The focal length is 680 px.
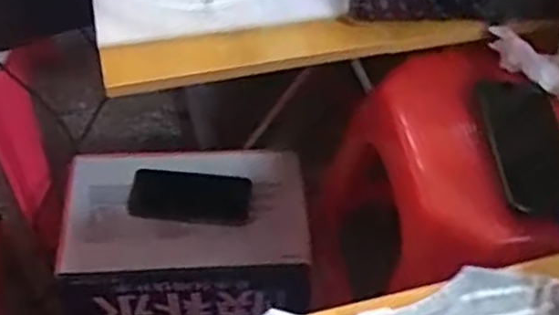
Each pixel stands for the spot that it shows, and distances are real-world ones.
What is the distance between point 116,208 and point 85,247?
8.6 centimetres

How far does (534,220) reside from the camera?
0.625 metres

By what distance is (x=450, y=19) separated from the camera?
720 mm

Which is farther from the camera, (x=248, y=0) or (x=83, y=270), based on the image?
(x=83, y=270)

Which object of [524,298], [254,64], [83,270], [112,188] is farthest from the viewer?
[112,188]

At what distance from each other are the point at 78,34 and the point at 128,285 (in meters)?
0.381

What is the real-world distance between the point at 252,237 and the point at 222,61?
316 millimetres

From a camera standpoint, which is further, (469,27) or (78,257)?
(78,257)

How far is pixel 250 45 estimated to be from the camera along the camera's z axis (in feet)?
2.261

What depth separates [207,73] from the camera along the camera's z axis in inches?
26.73

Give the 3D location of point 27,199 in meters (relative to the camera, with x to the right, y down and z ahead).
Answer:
(-0.373, 0.062, 1.001)

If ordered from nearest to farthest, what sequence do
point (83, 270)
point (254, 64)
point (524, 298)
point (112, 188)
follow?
point (524, 298) → point (254, 64) → point (83, 270) → point (112, 188)

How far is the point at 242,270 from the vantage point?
897 millimetres

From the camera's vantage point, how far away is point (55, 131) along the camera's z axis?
1.001 metres

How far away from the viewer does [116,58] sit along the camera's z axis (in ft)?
2.251

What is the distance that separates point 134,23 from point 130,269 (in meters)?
0.327

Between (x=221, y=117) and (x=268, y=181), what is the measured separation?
35.9cm

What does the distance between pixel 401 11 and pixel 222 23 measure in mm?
186

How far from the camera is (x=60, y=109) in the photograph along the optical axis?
1082mm

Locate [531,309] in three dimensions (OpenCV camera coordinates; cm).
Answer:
(17.2, 10.4, 47.6)

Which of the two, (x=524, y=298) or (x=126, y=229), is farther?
(x=126, y=229)

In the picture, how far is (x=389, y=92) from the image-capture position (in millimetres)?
732

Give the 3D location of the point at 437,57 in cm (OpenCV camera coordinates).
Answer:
(16.8, -10.7, 73.6)
